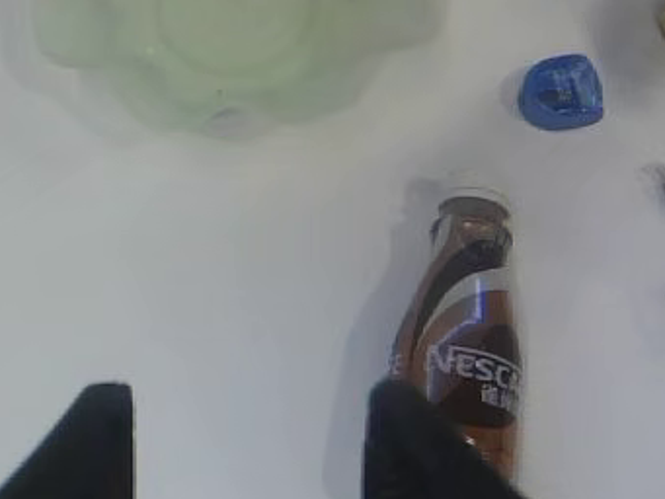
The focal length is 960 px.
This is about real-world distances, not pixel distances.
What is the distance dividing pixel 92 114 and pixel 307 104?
0.119 m

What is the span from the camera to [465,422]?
1.340ft

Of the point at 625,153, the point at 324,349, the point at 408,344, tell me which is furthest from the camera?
the point at 625,153

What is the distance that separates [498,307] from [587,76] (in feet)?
0.484

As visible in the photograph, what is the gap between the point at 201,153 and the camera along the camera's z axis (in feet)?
1.672

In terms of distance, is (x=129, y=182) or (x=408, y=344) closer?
(x=408, y=344)

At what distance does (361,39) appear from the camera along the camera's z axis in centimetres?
52.8

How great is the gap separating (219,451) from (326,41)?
23.0cm

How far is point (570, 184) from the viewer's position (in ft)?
1.666

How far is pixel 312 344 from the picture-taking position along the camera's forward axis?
475 millimetres

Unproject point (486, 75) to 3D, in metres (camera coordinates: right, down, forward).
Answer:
(0.083, -0.095, 0.529)

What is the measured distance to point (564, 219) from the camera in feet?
1.643

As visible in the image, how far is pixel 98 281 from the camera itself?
0.484 meters

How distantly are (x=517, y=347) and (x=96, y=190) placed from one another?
0.228m

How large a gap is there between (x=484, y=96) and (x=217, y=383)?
0.210 meters

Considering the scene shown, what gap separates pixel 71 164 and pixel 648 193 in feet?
0.983

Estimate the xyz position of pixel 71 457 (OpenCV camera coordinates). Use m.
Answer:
(-0.026, 0.021, 0.095)

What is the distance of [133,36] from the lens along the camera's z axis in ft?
1.730

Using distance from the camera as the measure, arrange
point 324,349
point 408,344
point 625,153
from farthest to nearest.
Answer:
point 625,153
point 324,349
point 408,344

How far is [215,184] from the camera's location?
1.652 feet

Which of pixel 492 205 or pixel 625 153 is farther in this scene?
pixel 625 153

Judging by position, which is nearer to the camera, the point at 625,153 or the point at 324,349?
the point at 324,349

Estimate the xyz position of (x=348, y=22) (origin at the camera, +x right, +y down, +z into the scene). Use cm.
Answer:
(0.9, -12.7, 53.3)
